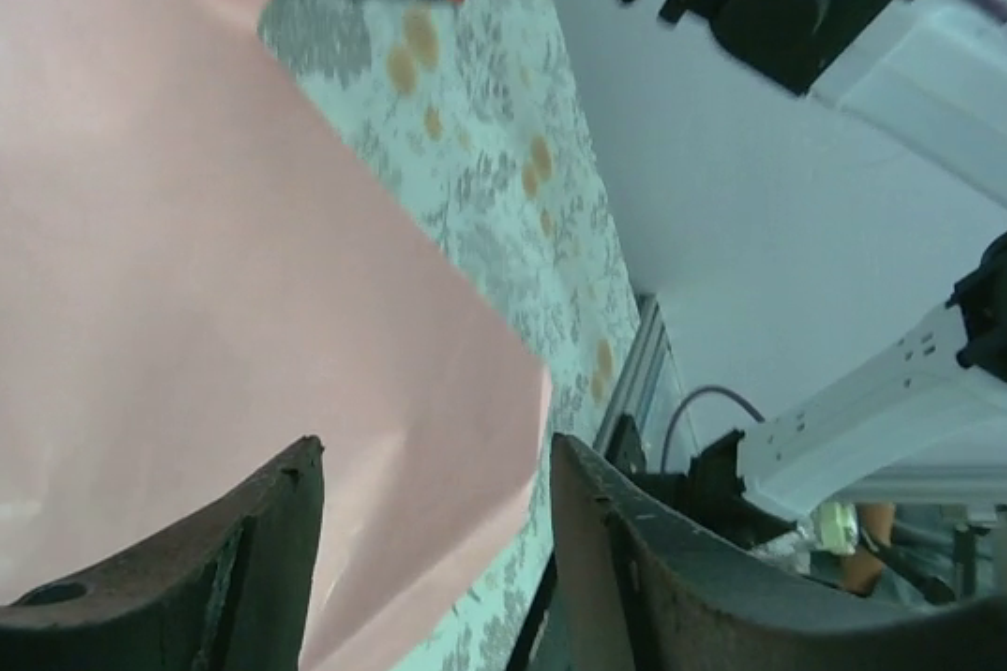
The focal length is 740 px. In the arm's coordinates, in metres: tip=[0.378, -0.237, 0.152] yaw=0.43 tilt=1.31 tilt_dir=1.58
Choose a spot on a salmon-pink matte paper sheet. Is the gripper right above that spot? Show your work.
Salmon-pink matte paper sheet: pixel (120, 274)
Going straight down, the gripper lands at: (45, 476)
Offset right in the image: about 0.016 m
Offset up in the image: about 0.069 m
Image right, in the arm's axes = (cos(yaw), sin(yaw)) = (cos(0.43), sin(0.43)) = (0.909, 0.417)
Image up, in the arm's axes = (-sin(yaw), cos(yaw)) = (-0.417, 0.909)
Move = offset right * image right + offset up * image up = 0.016 * (0.909, 0.417) + 0.069 * (-0.417, 0.909) = (-0.014, 0.069) m
Target = tip + move = (0.378, -0.237) + (-0.014, 0.069) = (0.364, -0.168) m
Distance to move = sqrt((-0.014)^2 + 0.069^2) = 0.070 m
Lined up (within 0.02 m)? 0.070 >= 0.02, so no
